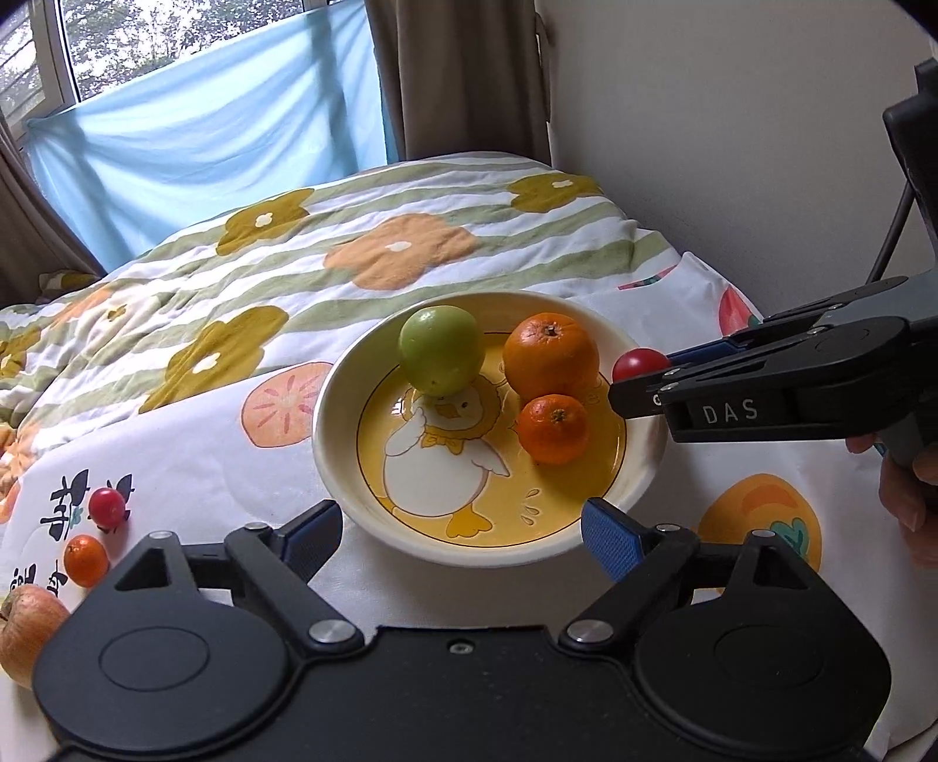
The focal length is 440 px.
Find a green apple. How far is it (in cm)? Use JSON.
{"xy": [441, 347], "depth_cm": 24.7}
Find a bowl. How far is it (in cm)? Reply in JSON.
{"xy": [441, 482], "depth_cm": 23.5}
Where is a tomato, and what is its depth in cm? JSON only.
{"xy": [639, 361], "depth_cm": 19.0}
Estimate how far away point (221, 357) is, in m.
0.621
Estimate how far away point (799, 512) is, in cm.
19.6
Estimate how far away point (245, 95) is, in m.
1.008
